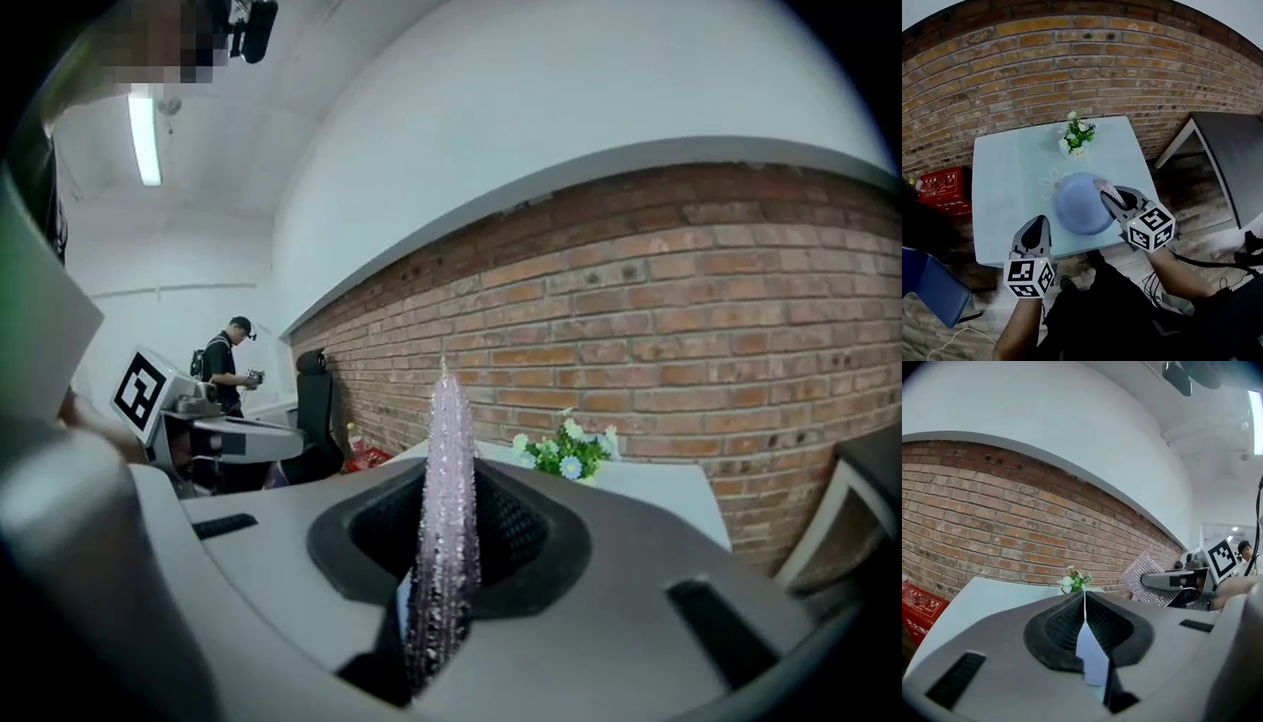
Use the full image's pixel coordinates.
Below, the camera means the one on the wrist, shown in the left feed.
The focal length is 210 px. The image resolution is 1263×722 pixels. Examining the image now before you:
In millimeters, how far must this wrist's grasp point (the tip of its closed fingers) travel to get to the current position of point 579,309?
490

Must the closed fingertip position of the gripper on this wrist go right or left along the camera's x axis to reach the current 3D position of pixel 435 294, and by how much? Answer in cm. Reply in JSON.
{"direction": "left", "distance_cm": 5.2}

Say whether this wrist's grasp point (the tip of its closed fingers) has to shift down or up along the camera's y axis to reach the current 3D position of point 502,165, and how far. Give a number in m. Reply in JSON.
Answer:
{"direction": "up", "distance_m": 0.476}

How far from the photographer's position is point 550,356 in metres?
0.51

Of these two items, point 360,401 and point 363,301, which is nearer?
point 363,301

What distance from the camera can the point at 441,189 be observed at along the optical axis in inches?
18.72

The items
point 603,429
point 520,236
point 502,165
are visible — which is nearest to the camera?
point 502,165

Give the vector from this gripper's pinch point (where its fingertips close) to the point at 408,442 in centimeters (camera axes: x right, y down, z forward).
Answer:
(-19.2, 33.0, 81.1)

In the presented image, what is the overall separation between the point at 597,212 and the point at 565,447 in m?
0.52

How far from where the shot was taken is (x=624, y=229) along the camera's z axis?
1.178ft

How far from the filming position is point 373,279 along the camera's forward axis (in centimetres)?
93.5

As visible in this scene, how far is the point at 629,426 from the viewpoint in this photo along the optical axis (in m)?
0.41

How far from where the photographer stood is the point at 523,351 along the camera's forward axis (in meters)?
0.55

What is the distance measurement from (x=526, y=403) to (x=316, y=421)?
1278 millimetres

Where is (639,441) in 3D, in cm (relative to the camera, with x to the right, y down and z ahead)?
(43.7, 19.7, 39.0)

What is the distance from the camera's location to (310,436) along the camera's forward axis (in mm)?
1205

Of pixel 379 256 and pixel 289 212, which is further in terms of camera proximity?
pixel 289 212

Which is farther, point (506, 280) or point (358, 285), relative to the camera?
point (358, 285)

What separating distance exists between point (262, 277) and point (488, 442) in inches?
124.81

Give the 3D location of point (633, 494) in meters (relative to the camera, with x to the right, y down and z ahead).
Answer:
(0.351, 0.267, 0.299)

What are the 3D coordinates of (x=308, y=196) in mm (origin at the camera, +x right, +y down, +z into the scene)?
(-1021, -1139, 1129)

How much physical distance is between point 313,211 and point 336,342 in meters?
0.89

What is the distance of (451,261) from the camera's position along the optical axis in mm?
659

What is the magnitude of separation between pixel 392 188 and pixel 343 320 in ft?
2.71

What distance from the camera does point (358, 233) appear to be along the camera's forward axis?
73.2cm

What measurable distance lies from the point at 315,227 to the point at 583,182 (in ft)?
4.54

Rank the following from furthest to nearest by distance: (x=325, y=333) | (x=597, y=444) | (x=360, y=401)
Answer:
(x=325, y=333) > (x=360, y=401) > (x=597, y=444)
